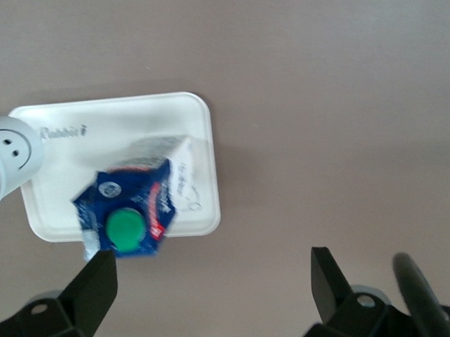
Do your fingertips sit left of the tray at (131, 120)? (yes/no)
no
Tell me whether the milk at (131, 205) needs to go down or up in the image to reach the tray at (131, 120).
up
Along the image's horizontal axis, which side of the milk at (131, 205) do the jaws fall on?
right
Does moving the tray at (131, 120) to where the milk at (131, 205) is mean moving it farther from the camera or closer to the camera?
closer
